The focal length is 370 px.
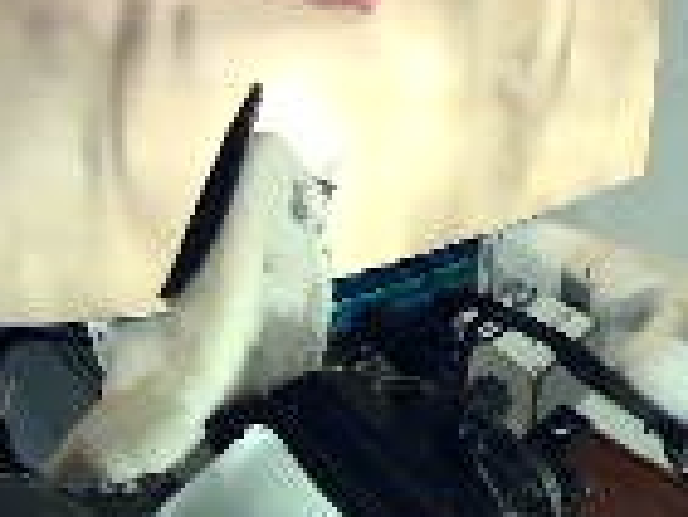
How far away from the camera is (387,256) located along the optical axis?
0.379m

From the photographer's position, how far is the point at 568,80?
373mm

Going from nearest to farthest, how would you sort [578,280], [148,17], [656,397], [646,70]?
[148,17] < [656,397] < [578,280] < [646,70]

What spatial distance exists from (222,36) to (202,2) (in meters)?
0.028

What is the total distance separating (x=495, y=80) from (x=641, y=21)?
1.265 feet

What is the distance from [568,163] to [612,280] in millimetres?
188

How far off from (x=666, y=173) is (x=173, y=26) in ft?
4.066

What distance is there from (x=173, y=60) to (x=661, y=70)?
119.1 cm

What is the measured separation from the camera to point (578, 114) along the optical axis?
409mm

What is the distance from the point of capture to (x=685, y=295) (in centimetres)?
27.5

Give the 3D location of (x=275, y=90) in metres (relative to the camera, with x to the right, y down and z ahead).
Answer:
(-0.057, -0.120, 0.264)

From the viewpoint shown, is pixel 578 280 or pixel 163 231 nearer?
pixel 163 231

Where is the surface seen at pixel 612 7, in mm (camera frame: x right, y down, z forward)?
(380, -340, 347)

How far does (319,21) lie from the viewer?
24.8 centimetres

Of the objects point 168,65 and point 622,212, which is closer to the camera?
point 168,65

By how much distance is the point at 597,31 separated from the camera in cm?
35.7

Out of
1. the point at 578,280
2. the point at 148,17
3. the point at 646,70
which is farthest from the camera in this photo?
the point at 646,70

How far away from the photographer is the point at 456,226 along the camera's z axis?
39.9 cm

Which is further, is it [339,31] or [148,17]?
[339,31]

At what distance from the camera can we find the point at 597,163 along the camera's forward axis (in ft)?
1.557

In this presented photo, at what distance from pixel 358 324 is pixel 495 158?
0.831 feet

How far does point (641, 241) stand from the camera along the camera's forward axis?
99.1 cm

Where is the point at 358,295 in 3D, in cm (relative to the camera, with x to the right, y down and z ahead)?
(1.6, 4.2, 44.4)
